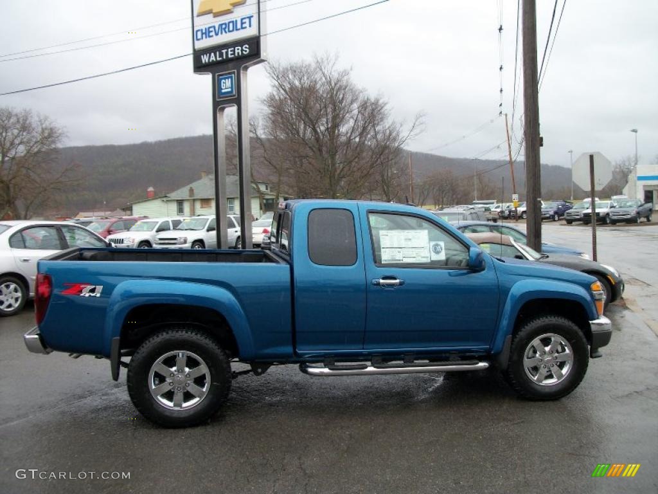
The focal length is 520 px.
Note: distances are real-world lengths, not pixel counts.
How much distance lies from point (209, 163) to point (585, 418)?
230ft

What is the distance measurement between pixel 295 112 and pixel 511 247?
28649 millimetres

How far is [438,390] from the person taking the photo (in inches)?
207

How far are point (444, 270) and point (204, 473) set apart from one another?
8.31 feet

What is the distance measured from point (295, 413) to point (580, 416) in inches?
98.0

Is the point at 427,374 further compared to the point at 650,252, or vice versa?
the point at 650,252

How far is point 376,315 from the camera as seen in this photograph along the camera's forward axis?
447 centimetres

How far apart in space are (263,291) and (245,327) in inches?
12.9

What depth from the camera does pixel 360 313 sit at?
14.6 feet

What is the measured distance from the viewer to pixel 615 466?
3664mm

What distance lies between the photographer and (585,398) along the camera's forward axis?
16.4 feet

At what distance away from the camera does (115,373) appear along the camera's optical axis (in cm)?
416

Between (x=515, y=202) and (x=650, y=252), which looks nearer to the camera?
(x=515, y=202)

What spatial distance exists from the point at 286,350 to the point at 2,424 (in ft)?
8.09

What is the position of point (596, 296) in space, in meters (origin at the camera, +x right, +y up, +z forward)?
(2.67, -0.50, 5.21)

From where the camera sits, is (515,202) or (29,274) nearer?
(29,274)

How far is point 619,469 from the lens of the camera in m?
3.63

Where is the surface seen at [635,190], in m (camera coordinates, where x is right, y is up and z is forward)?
(33.96, 6.31, 58.00)

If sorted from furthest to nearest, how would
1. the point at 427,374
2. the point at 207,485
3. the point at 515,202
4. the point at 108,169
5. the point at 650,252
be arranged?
the point at 108,169
the point at 650,252
the point at 515,202
the point at 427,374
the point at 207,485

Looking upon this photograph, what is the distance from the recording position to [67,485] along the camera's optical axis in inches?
135

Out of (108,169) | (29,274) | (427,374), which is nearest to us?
(427,374)

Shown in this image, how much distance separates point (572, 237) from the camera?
93.3 ft

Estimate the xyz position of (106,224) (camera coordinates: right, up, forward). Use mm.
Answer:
(-11085, 1136, 26031)
